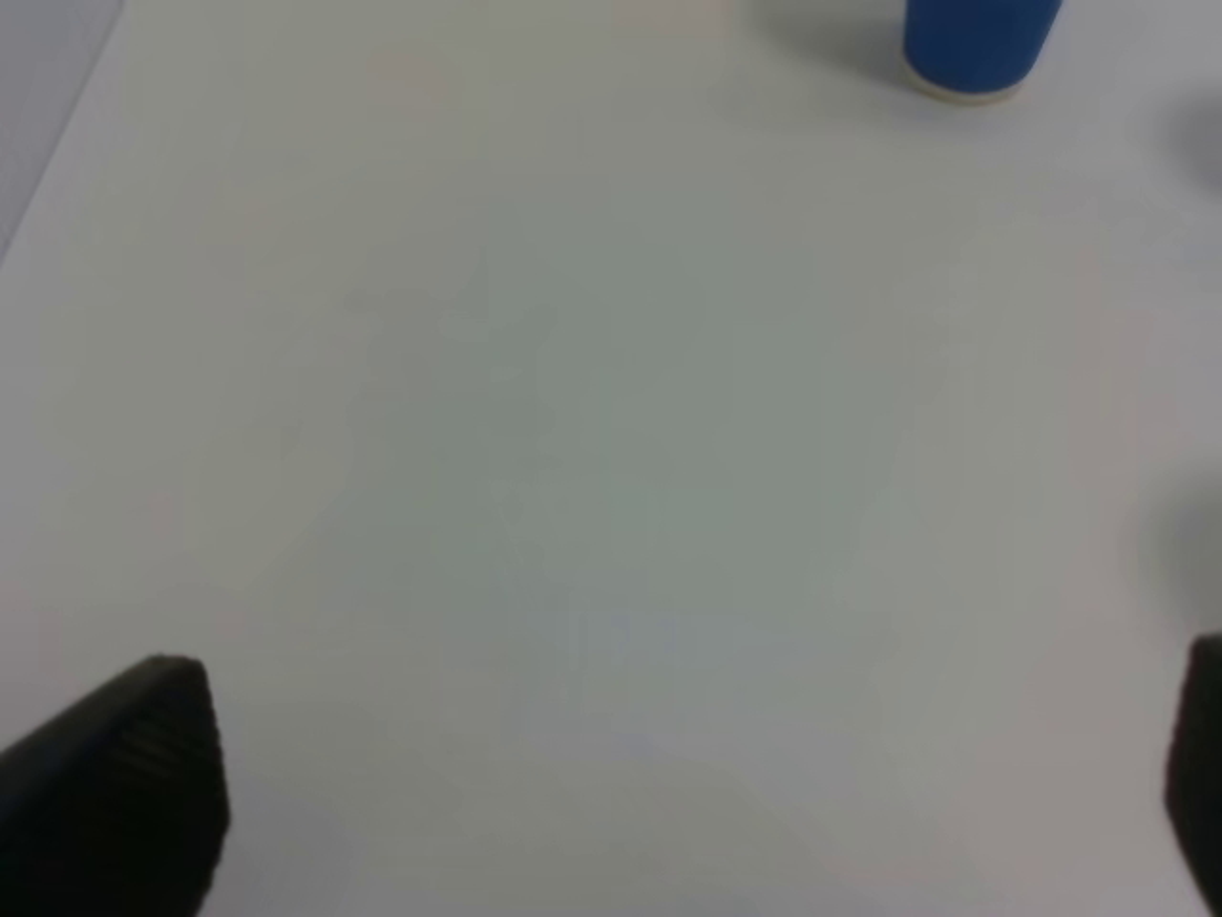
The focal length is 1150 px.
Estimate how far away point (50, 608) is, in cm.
34.0
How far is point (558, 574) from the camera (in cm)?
34.6
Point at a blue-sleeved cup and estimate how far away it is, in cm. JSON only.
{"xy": [969, 48], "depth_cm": 43.1}
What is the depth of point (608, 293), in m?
0.414
